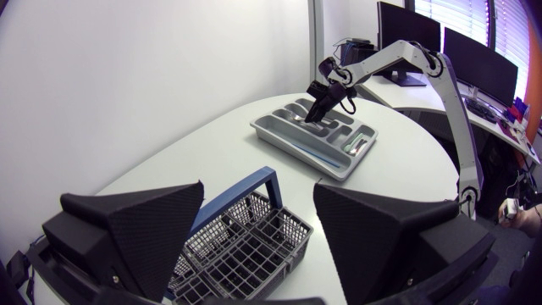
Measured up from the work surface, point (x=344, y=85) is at 19.7 centimeters.
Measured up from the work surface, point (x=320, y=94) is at 15.9 centimeters.
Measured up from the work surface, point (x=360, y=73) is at 24.4 centimeters.
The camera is 37.6 centimeters above the work surface.
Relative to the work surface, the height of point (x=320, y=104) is 12.4 centimeters.
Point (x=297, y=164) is 0.0 centimeters above the work surface.
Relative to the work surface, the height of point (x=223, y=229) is 10.7 centimeters.
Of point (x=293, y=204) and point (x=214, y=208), point (x=214, y=208) is higher.
